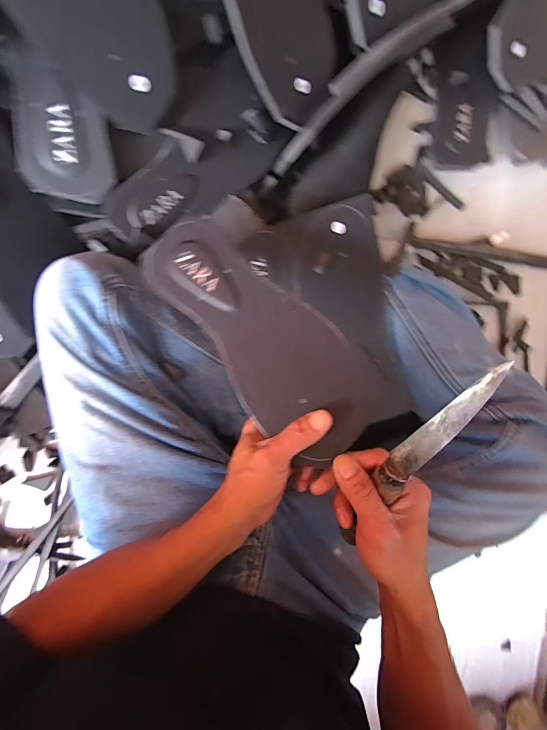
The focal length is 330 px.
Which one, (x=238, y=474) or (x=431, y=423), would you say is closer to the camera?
(x=431, y=423)

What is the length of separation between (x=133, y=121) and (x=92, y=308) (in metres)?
0.183

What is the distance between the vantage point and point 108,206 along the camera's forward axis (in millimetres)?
340

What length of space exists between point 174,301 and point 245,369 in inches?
3.63

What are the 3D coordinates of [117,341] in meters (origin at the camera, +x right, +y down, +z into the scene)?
(-0.152, -0.023, 0.324)

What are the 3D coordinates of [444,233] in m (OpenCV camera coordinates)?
(0.243, -0.187, 0.474)

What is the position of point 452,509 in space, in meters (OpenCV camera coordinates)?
(0.189, 0.153, 0.353)

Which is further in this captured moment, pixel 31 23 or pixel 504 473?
pixel 504 473

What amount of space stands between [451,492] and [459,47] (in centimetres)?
58.1

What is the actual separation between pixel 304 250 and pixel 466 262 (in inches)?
10.37

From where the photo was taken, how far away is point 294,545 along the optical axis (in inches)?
14.41

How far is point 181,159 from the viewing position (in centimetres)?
35.3

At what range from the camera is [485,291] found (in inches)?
18.92

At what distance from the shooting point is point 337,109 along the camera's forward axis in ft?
1.093

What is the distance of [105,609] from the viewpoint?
0.267 meters

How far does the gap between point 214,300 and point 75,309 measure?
131 mm

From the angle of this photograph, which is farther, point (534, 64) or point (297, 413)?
point (534, 64)

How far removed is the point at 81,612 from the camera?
0.267 metres

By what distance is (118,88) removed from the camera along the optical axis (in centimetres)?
30.1

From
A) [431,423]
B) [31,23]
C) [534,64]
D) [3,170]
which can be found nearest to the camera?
[431,423]

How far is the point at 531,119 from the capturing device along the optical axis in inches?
17.50

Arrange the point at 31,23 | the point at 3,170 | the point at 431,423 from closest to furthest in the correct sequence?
the point at 431,423 → the point at 31,23 → the point at 3,170

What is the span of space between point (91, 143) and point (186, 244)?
0.443 ft
